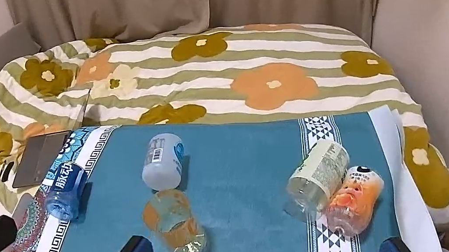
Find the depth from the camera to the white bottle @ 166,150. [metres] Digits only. 0.394
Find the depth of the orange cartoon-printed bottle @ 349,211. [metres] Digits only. 0.314
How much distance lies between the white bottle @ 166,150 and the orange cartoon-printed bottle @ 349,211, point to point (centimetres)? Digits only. 27.6
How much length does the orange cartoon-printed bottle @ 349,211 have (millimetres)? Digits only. 94
